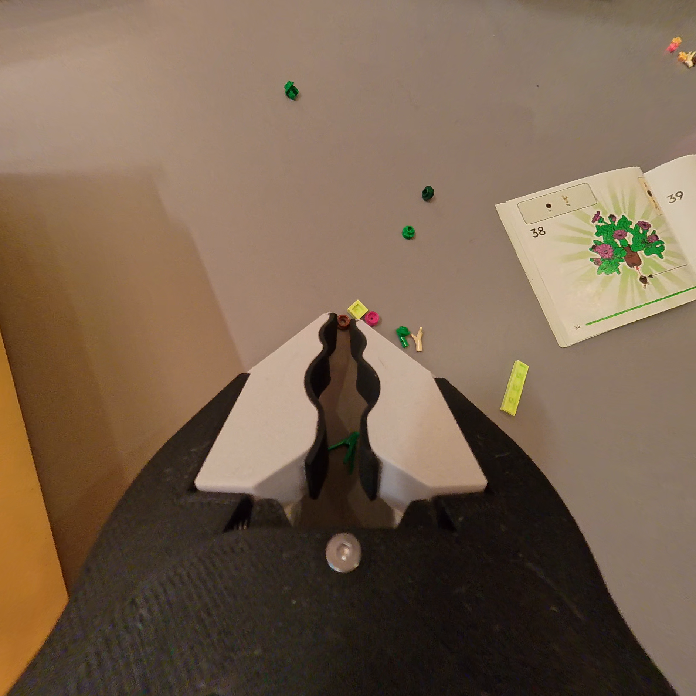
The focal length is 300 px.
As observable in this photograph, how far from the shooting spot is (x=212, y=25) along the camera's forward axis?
0.18 meters

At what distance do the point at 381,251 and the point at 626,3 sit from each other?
42.8 centimetres

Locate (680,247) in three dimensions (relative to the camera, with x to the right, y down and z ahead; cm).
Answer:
(23.7, -7.1, 21.1)

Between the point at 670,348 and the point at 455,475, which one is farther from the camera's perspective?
the point at 670,348

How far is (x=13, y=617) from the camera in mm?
83

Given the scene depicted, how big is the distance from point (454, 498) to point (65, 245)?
0.18 meters

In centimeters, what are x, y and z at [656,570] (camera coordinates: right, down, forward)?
(16.9, 12.2, 16.2)

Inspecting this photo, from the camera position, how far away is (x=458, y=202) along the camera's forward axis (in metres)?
0.20

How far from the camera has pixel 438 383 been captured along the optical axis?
9.3 centimetres

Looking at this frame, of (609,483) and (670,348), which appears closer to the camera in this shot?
(609,483)

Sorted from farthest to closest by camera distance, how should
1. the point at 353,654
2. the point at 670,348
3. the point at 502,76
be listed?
the point at 502,76, the point at 670,348, the point at 353,654

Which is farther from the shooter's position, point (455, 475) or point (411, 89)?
point (411, 89)

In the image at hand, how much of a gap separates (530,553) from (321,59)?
275 millimetres

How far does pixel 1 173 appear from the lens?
0.14m

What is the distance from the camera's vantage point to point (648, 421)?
0.610 ft

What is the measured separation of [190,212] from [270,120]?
0.255 feet

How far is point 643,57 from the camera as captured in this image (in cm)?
29.2

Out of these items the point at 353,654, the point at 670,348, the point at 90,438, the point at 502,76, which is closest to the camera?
the point at 353,654

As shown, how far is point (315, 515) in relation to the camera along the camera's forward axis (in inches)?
5.19

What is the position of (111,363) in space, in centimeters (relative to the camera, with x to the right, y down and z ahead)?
(-10.2, 0.7, 12.9)

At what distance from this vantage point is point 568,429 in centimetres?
17.2

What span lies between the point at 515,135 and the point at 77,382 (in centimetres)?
31.1

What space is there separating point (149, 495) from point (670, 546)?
0.26 m
